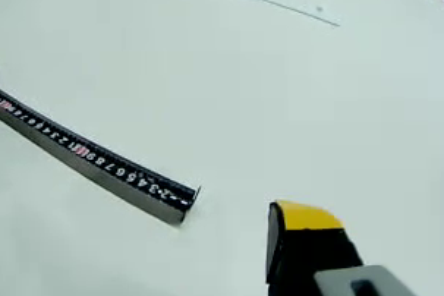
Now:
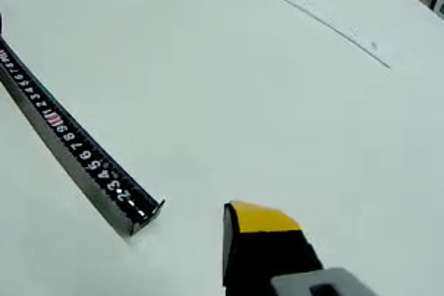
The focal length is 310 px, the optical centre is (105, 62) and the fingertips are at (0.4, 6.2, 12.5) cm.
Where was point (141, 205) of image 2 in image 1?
[182, 196]
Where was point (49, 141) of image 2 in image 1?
[82, 170]
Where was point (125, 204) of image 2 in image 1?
[169, 200]
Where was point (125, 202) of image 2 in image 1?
[168, 199]
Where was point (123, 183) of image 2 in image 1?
[161, 184]
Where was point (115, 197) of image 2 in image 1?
[159, 197]
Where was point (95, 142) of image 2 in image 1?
[125, 159]
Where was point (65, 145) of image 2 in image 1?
[100, 169]
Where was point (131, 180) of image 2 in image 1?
[166, 180]
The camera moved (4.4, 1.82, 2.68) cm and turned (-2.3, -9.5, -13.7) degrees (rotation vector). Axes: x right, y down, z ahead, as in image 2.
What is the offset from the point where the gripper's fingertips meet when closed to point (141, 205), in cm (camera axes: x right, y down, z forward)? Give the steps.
Same point in image 1: (182, 196)
Lens distortion: large, but it has little effect on this depth
Without the rotation = (182, 196) rotated by (2.3, 9.5, 13.7) degrees = (203, 208)
Disparity in x = 203 - 141 = 62 px
Pixels from centre = 203 - 105 = 98 px
Depth = (focal length × move right - pixels from centre × move ahead) / disparity = (310 × 4.4 - 98 × 2.68) / 62 = (1364 - 262.64) / 62 = 1101.36 / 62 = 17.8 cm
Right of the camera ≈ 2.2 cm
Down from the camera ≈ 9.0 cm
From the fingertips = (right, down, depth) - fingertips = (2.2, 9.0, 17.8) - (0.4, 6.2, 12.5) = (1.8, 2.8, 5.3) cm
Between the fingers? no
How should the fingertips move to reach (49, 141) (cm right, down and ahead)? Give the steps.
Same point in image 1: (82, 170)
Lens distortion: small
Without the rotation = (82, 170) rotated by (2.3, 9.5, 13.7) degrees = (110, 154)
Disparity in x = 110 - 49 = 61 px
Pixels from centre = 110 - 105 = 5 px
Depth = (focal length × move right - pixels from centre × move ahead) / disparity = (310 × 4.4 - 5 × 2.68) / 61 = (1364 - 13.4) / 61 = 1350.6 / 61 = 22.1 cm
Right of the camera ≈ -4.2 cm
Down from the camera ≈ 5.8 cm
From the fingertips = (right, down, depth) - fingertips = (-4.2, 5.8, 22.1) - (0.4, 6.2, 12.5) = (-4.6, -0.4, 9.6) cm
Between the fingers? no
